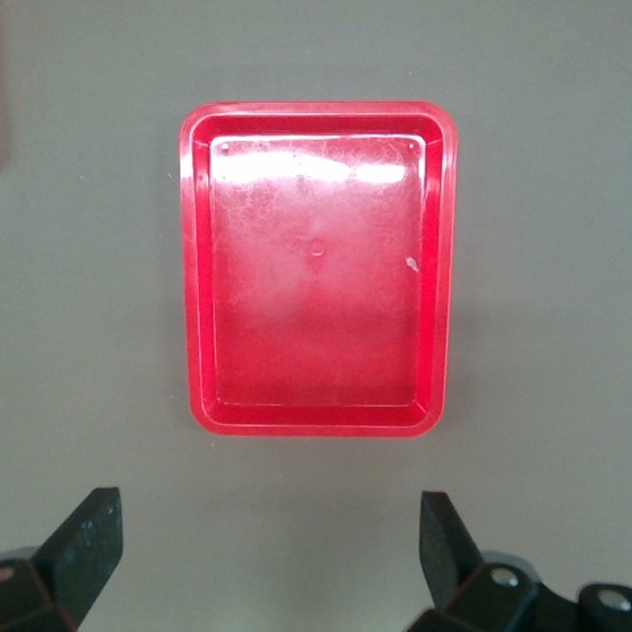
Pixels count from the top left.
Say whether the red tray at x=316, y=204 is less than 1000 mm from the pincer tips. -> yes
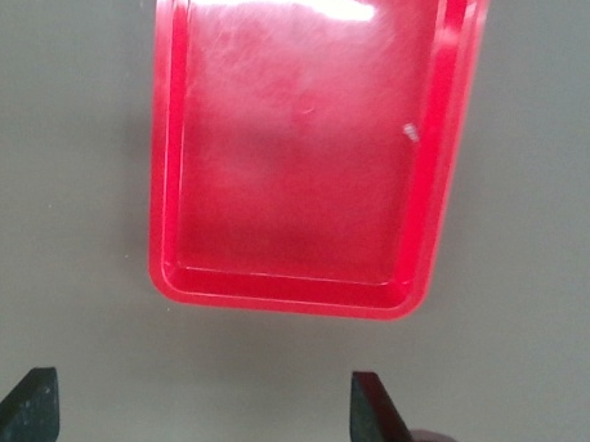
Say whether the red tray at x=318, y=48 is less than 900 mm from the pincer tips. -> yes
